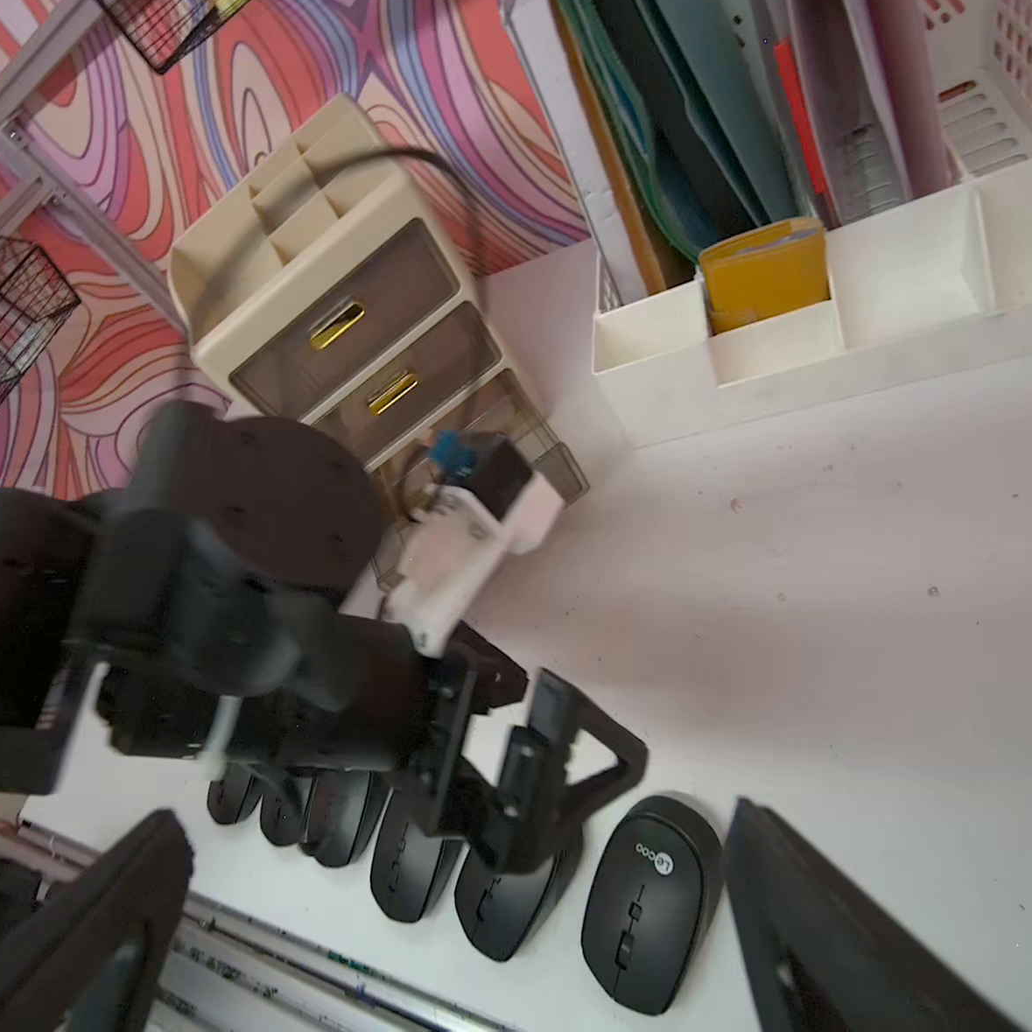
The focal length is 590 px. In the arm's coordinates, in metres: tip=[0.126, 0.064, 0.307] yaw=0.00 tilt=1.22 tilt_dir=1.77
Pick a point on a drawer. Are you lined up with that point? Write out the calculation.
Drawer: pixel (402, 282)
Spot straight below the gripper: (758, 983)
Error right in the image ≈ -0.115 m
Error up in the image ≈ 0.403 m
Image right, in the arm's axes = (cos(yaw), sin(yaw)) = (cos(0.00), sin(0.00)) = (1.000, 0.000)
Image up, in the arm's axes = (-sin(yaw), cos(yaw)) = (0.000, 1.000)
Move = error right * image right + error up * image up = -0.115 * (1.000, 0.000) + 0.403 * (0.000, 1.000) = (-0.115, 0.403) m
Goal = tip + move = (0.126, 0.064) + (-0.115, 0.403) = (0.011, 0.467) m
Length of the move = sqrt((-0.115)^2 + 0.403^2) = 0.419 m
Lined up (within 0.02 m)? 0.419 >= 0.02, so no
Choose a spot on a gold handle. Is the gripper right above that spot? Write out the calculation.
Gold handle: pixel (349, 315)
Spot straight below the gripper: (758, 983)
Error right in the image ≈ -0.162 m
Error up in the image ≈ 0.389 m
Image right, in the arm's axes = (cos(yaw), sin(yaw)) = (cos(0.00), sin(0.00)) = (1.000, 0.000)
Image up, in the arm's axes = (-sin(yaw), cos(yaw)) = (0.000, 1.000)
Move = error right * image right + error up * image up = -0.162 * (1.000, 0.000) + 0.389 * (0.000, 1.000) = (-0.162, 0.389) m
Goal = tip + move = (0.126, 0.064) + (-0.162, 0.389) = (-0.036, 0.453) m
Length of the move = sqrt((-0.162)^2 + 0.389^2) = 0.421 m
Lined up (within 0.02 m)? 0.421 >= 0.02, so no
